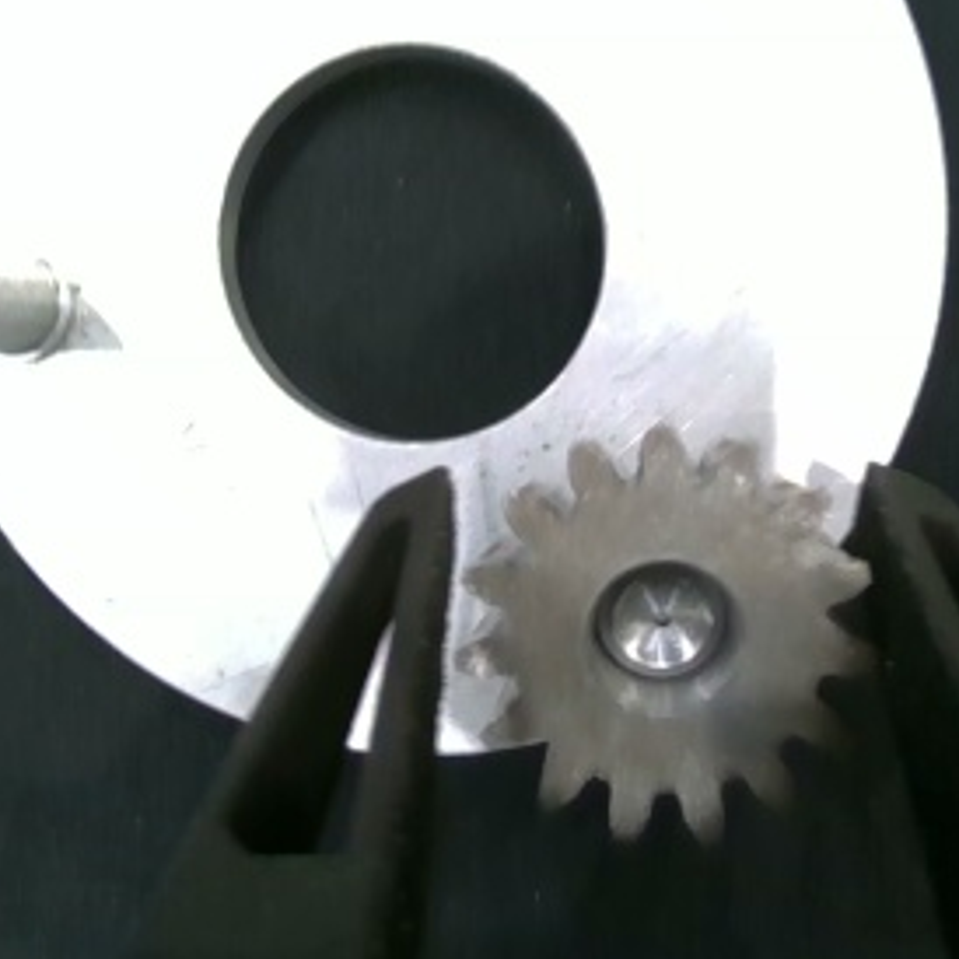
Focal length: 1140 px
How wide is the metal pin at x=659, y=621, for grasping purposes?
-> 13 mm
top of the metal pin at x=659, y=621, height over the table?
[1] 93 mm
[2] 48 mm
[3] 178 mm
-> [2]
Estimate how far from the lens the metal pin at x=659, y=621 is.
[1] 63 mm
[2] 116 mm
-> [2]
